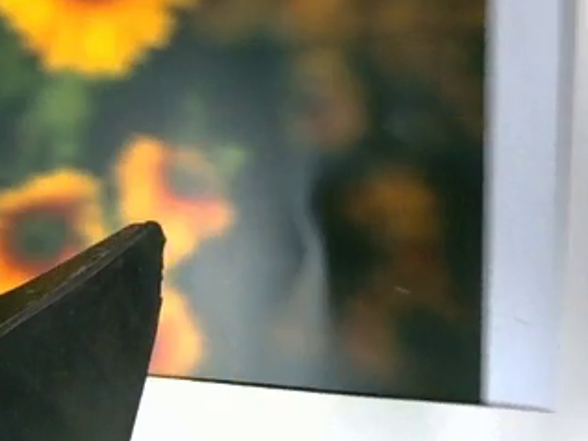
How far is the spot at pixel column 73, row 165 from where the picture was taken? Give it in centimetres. It's about 21.7 cm away.
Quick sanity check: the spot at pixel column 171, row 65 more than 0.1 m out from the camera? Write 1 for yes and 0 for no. 1
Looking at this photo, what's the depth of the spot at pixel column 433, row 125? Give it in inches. The depth is 7.5 in.
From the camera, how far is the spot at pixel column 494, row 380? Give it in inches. Roughly 7.7 in from the viewpoint.
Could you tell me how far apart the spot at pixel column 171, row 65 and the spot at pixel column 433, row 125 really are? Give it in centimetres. Close to 6.8 cm.
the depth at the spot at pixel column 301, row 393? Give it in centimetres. That's 20.8 cm.
